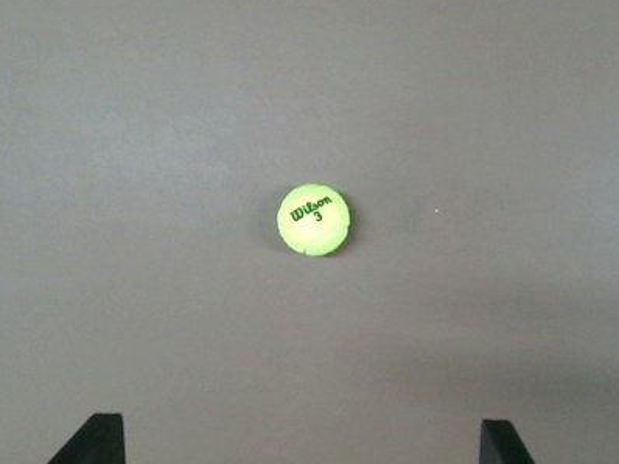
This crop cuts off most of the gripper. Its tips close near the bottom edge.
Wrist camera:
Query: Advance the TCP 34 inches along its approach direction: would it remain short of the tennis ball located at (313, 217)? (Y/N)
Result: N
